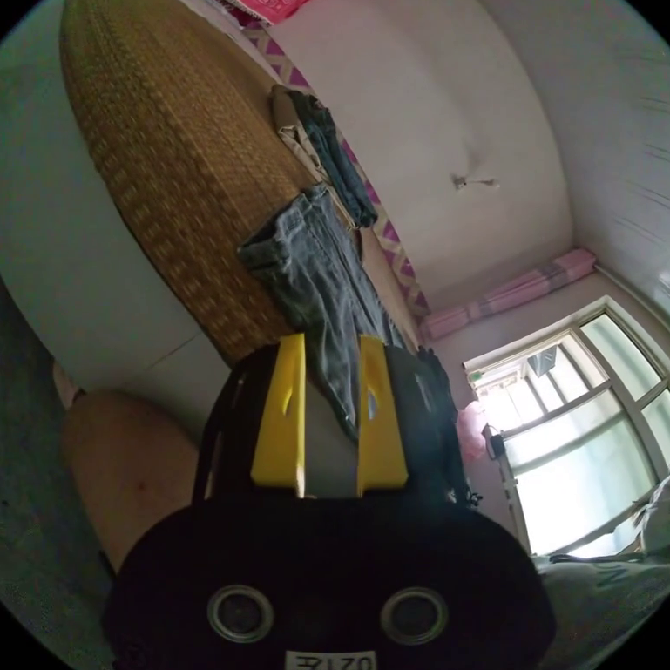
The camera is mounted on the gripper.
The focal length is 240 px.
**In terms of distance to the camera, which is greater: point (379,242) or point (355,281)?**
Point (379,242).

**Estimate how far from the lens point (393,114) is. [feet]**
4.8ft.

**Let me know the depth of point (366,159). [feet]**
5.6ft.

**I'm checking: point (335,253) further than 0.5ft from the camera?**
Yes.

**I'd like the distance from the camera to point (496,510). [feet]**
3.6ft.

